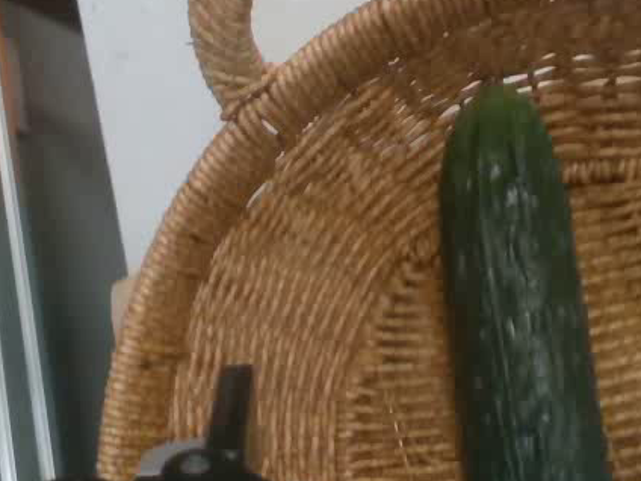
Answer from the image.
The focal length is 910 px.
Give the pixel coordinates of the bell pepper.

Bell pepper not visible.

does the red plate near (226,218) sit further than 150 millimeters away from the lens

Can't see any red plate.

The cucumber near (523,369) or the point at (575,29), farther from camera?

point at (575,29)

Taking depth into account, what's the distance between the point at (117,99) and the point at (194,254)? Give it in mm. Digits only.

127

